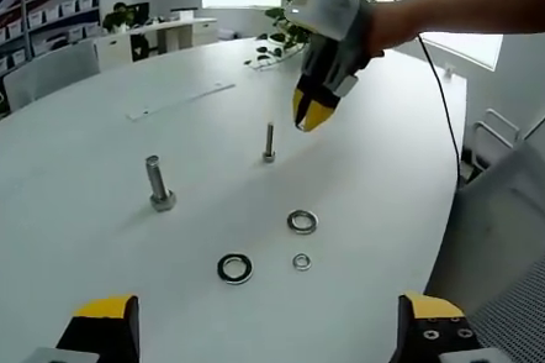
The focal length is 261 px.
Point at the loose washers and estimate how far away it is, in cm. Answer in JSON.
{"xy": [236, 268], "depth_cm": 24.5}
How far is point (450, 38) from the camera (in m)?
1.532
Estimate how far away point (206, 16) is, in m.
3.316
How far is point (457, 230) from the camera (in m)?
0.296
